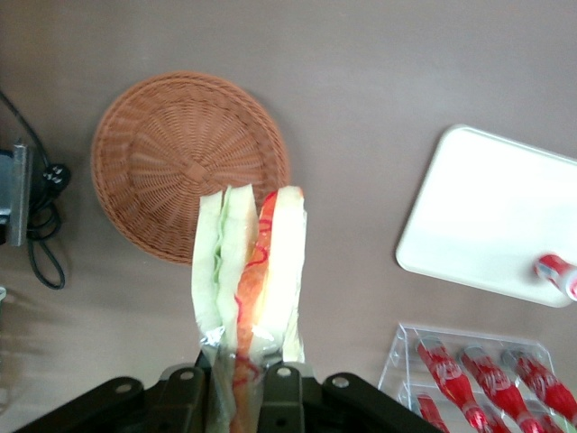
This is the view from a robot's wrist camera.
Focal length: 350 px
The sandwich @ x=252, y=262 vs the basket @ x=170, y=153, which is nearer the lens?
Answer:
sandwich
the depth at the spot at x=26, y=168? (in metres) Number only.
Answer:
0.493
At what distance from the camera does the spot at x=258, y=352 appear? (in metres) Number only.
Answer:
0.130
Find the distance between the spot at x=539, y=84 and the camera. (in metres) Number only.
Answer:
0.560
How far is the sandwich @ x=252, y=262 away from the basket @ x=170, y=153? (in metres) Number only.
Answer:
0.455
